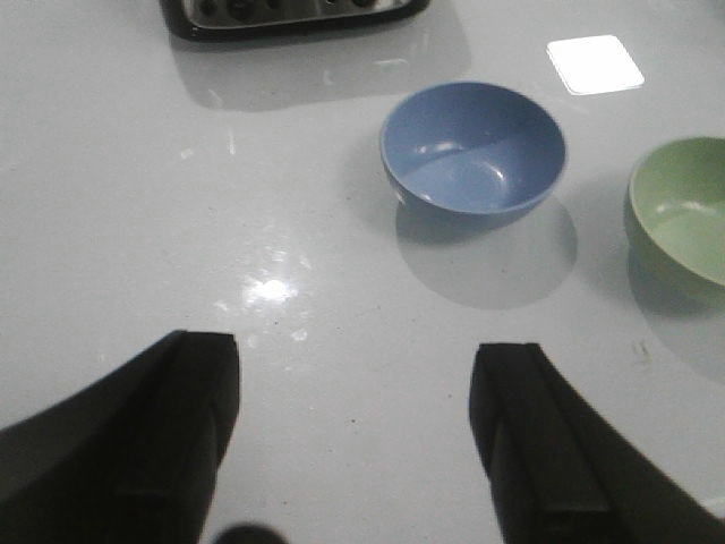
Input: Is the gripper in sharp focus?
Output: No, the dark gripper fingers look blurry.
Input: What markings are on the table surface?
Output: Small scuffs and light specks
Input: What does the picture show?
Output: A blue bowl and a green bowl sit on a shiny, light grey table, with dark gripper fingers in the foreground and a black and metallic object at the top edge.
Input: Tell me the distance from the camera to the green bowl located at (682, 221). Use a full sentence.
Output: From the viewpoint of this photo, the green bowl located at (682, 221) is 0.421 meters away.
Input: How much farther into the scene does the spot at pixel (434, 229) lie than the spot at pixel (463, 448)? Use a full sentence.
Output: From the viewpoint, the spot at pixel (434, 229) is farther than the spot at pixel (463, 448) by approximately 0.093 meters.
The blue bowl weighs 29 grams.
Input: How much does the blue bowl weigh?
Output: The blue bowl weighs 29 grams.
